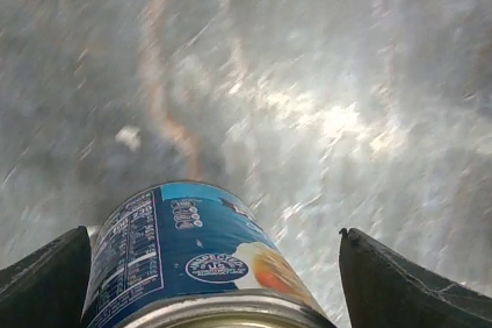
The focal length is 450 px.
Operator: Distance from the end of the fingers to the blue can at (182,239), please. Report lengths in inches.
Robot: 0.9 in
